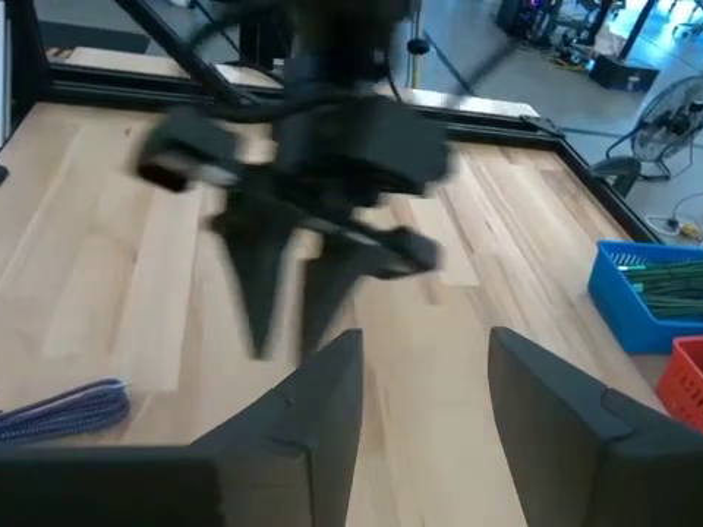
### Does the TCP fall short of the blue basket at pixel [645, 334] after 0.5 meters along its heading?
no

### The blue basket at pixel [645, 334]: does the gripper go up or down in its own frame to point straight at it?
down

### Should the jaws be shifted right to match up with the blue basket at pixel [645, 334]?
yes

